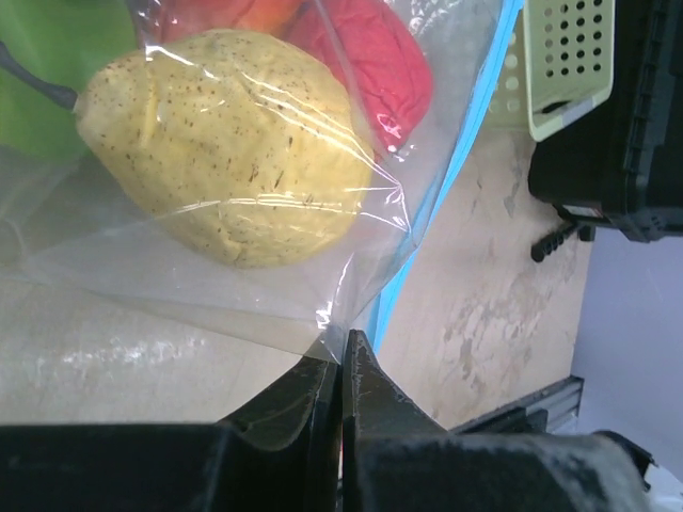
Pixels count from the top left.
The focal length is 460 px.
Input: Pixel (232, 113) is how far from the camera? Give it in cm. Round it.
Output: 14 centimeters
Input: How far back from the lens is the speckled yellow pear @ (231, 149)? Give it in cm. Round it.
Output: 14 centimeters
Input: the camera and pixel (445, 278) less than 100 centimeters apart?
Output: Yes
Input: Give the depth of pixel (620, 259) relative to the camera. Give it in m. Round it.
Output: 0.79 meters
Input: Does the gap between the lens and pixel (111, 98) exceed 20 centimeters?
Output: No
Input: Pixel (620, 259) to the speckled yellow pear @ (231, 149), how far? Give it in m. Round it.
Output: 0.84 meters
